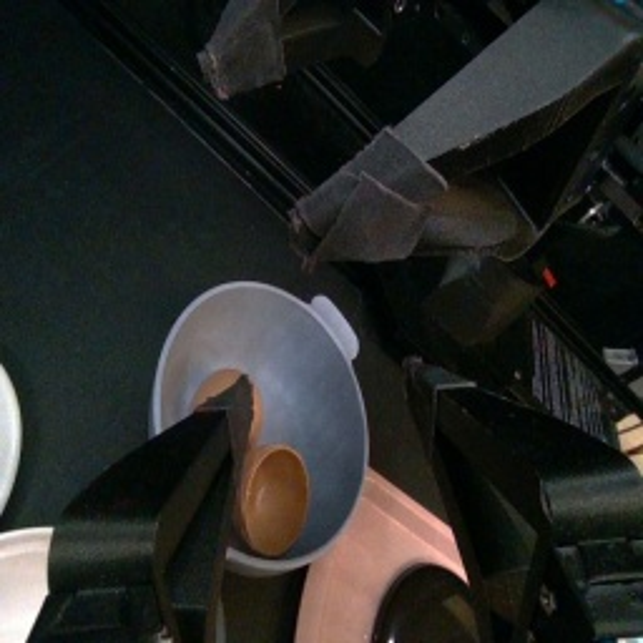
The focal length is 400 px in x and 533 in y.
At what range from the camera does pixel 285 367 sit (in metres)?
0.276

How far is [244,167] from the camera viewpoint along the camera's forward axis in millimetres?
372

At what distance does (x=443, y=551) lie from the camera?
29.2 centimetres

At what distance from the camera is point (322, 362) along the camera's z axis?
268 millimetres

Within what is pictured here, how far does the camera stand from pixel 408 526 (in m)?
0.289

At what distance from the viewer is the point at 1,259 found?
0.765ft
